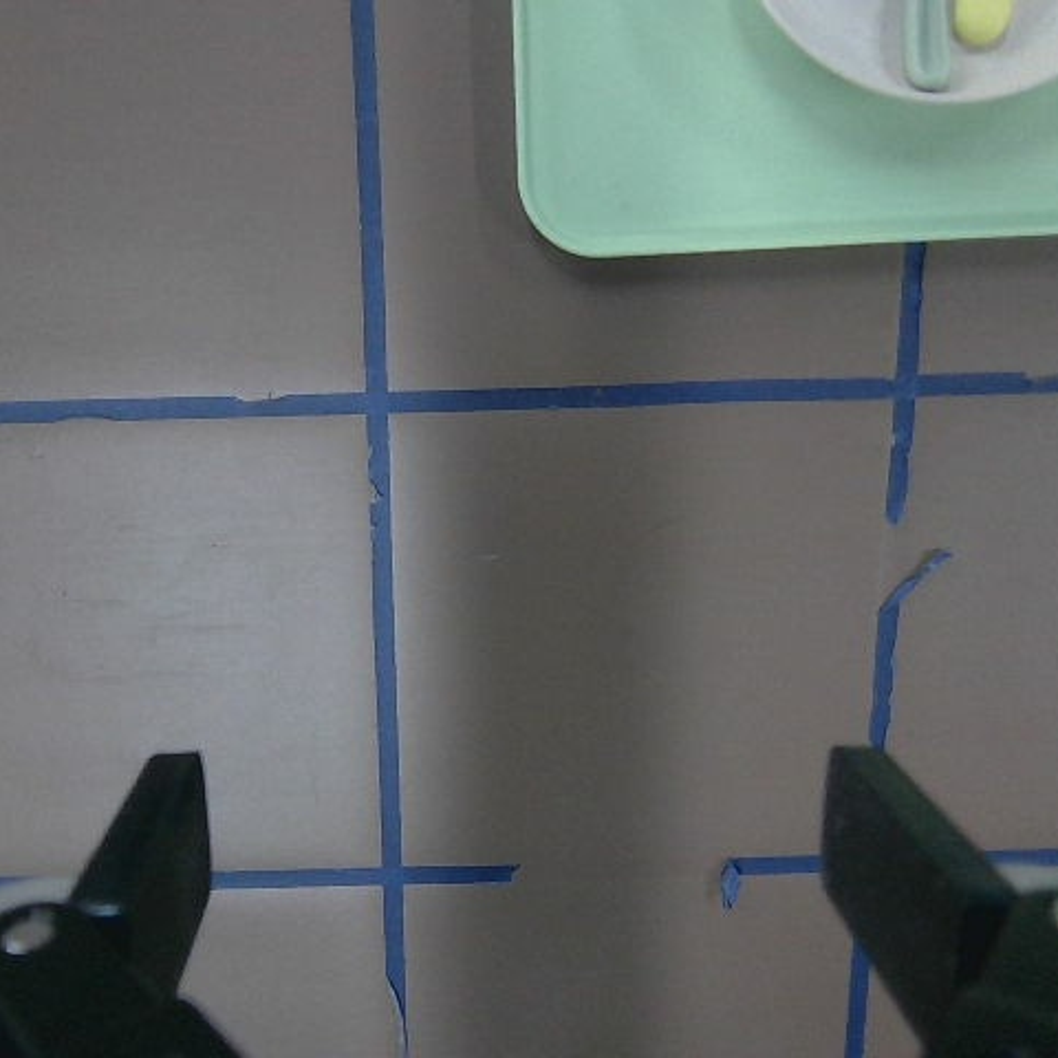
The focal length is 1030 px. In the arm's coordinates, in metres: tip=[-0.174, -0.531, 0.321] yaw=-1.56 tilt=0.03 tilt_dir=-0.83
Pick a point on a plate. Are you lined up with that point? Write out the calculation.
Plate: at (849, 34)
Going straight down, the gripper lands at: (466, 478)
Gap right in the picture ≈ 0.164 m
Gap up in the picture ≈ 0.187 m
Picture right, in the arm's axes = (cos(yaw), sin(yaw)) = (cos(-1.56), sin(-1.56)) = (0.011, -1.000)
Picture up, in the arm's axes = (-sin(yaw), cos(yaw)) = (1.000, 0.011)
Move = gap right × picture right + gap up × picture up = 0.164 × (0.011, -1.000) + 0.187 × (1.000, 0.011) = (0.189, -0.162) m
Goal = tip + move = (-0.174, -0.531) + (0.189, -0.162) = (0.015, -0.693) m
Distance to move = √(0.189² + (-0.162)²) = 0.249 m
Lined up (within 0.02 m)? 0.249 ≥ 0.02, so no
